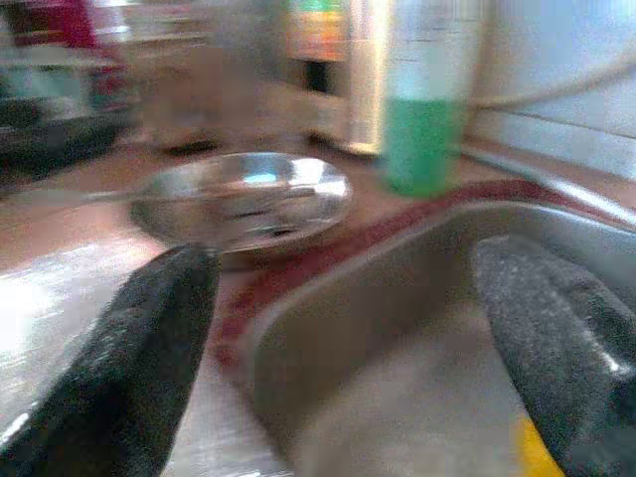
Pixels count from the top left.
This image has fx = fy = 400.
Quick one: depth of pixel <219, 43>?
approx. 15.7 inches

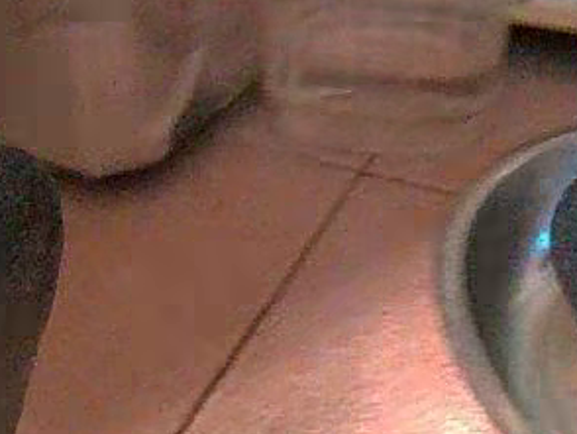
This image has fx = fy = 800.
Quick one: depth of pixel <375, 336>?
approx. 7.8 inches

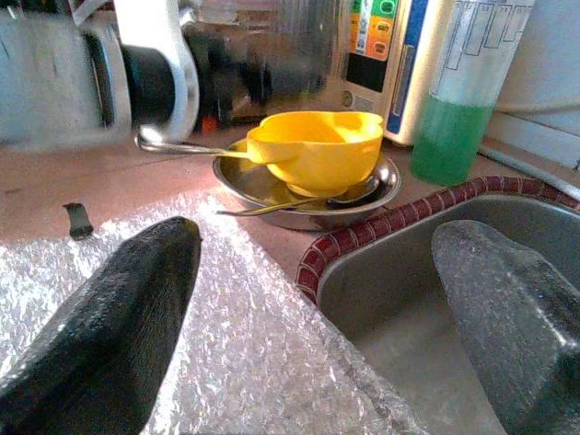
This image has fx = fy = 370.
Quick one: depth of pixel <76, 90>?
approx. 6.5 inches

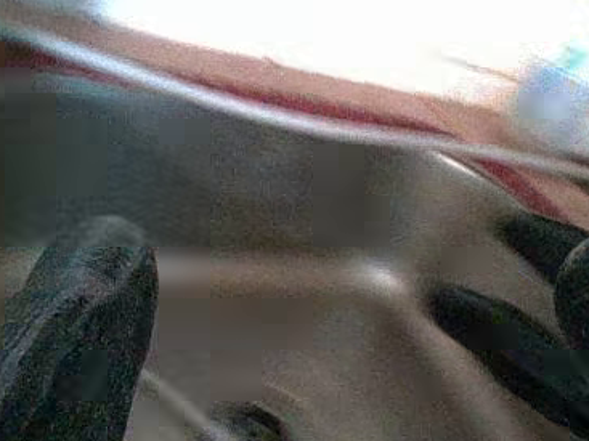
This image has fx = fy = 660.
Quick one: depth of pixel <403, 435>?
approx. 17.7 inches

